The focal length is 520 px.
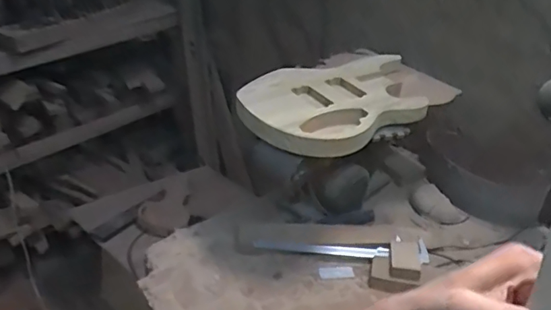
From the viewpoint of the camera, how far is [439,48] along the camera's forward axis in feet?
4.589

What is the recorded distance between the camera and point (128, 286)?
1.616 metres

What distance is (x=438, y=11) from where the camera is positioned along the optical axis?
1322 millimetres

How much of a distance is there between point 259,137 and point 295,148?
7.6 centimetres

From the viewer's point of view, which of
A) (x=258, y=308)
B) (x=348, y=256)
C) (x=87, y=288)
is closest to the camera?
(x=258, y=308)

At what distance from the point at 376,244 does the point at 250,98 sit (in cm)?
42.1

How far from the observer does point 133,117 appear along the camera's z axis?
187.5cm

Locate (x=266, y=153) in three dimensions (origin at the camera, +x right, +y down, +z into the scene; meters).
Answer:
(-0.018, -0.003, 1.043)

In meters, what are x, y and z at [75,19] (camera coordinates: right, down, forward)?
(-0.565, -0.381, 1.457)

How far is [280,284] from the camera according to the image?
107.7cm

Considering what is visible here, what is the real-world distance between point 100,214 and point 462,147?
1.146 m

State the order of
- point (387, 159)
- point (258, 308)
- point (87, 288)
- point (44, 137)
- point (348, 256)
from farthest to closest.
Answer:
1. point (87, 288)
2. point (44, 137)
3. point (387, 159)
4. point (348, 256)
5. point (258, 308)

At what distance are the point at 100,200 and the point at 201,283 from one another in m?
0.821

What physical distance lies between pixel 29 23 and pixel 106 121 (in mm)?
437

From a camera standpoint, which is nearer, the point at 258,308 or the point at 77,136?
the point at 258,308

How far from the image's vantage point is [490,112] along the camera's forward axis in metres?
1.450

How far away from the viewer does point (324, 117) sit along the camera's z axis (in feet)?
3.441

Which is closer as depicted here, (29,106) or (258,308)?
(258,308)

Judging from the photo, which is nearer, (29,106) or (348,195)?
(348,195)

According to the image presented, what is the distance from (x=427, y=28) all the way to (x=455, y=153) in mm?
400

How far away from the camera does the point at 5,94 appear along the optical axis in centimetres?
142.6

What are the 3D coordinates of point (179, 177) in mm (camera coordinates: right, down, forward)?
(-351, 83, 1892)

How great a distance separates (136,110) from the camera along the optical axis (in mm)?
1862
